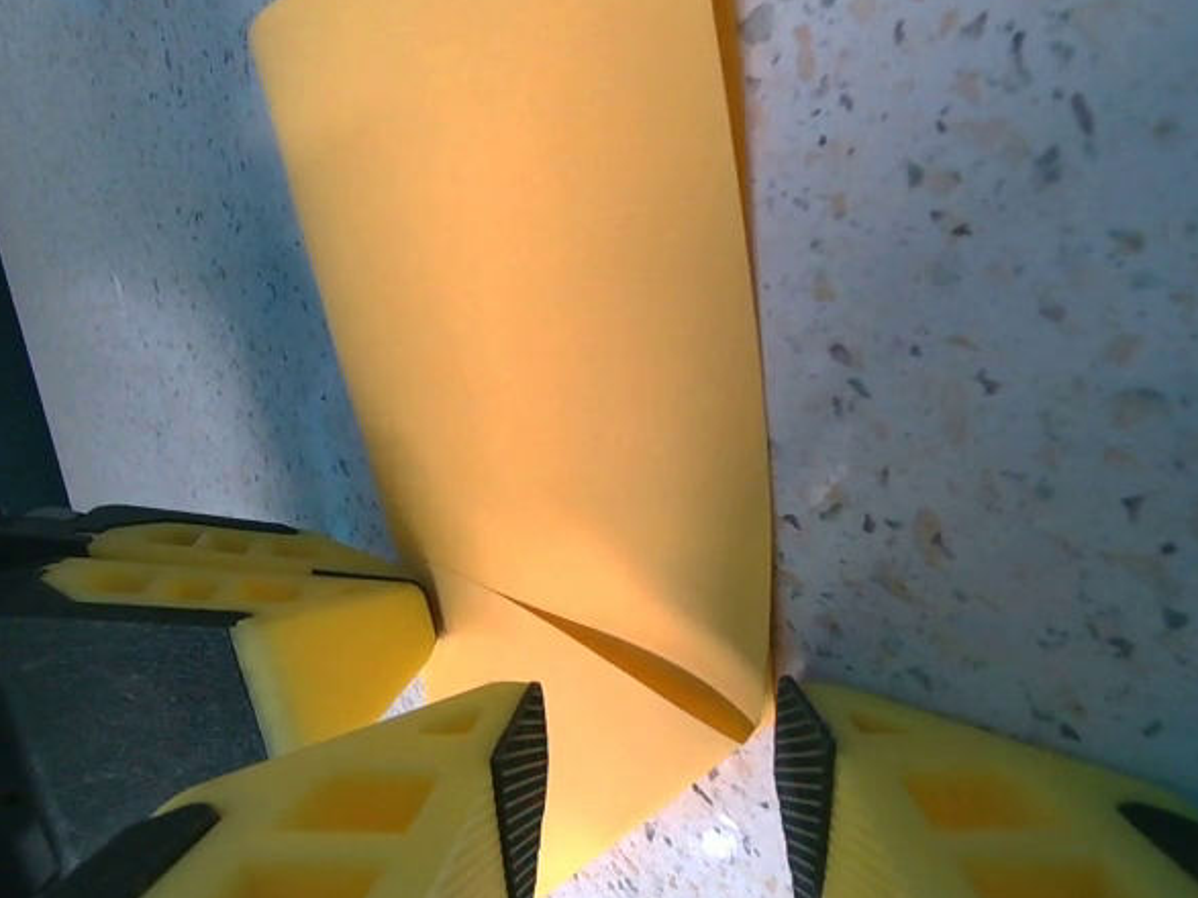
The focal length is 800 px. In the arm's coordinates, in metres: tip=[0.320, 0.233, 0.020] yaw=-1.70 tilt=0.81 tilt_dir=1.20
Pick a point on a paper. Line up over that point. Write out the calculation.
Paper: pixel (547, 274)
Spot straight below the gripper: (730, 677)
Error right in the image ≈ -0.030 m
Error up in the image ≈ 0.048 m
Image right, in the arm's axes = (cos(yaw), sin(yaw)) = (cos(-1.70), sin(-1.70)) = (-0.129, -0.992)
Image up, in the arm's axes = (-sin(yaw), cos(yaw)) = (0.992, -0.129)
Move = error right × image right + error up × image up = -0.030 × (-0.129, -0.992) + 0.048 × (0.992, -0.129) = (0.051, 0.024) m
Target = tip + move = (0.320, 0.233) + (0.051, 0.024) = (0.371, 0.257) m
Distance to move = √(0.051² + 0.024²) = 0.056 m
Already lined up (within 0.02 m)? 0.056 ≥ 0.02, so no
